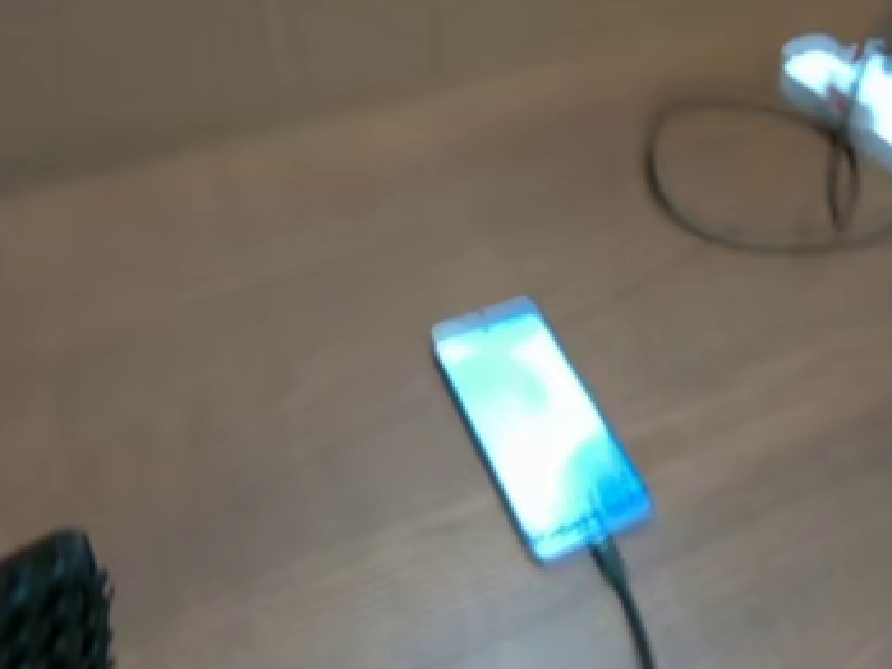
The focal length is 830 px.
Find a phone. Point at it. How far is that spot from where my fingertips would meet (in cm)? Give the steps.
Where the fingertips would meet: at (499, 578), depth ≈ 9.5 cm
Phone: at (571, 486), depth ≈ 46.4 cm
Forward = object depth − fingertip depth = 46.4 − 9.5 = 36.9 cm
Right of the fingertips ≈ 3.6 cm
Down from the fingertips ≈ 7.9 cm
Distance = √(forward² + right² + down²) = √(36.9² + 3.6² + 7.9²) = 37.9 cm
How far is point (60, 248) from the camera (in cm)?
58.2
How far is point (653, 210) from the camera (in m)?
0.632
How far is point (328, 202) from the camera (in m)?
0.625
